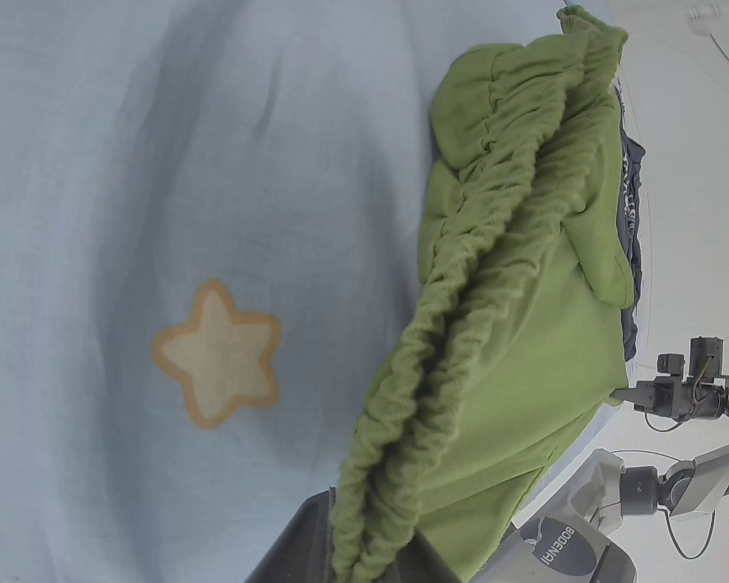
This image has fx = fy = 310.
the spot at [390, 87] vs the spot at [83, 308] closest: spot at [83, 308]
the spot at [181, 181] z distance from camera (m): 0.074
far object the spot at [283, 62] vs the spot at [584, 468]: spot at [584, 468]
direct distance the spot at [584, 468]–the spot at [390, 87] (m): 0.534
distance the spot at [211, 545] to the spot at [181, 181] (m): 0.112
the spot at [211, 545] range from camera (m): 0.071
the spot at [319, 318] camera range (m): 0.100
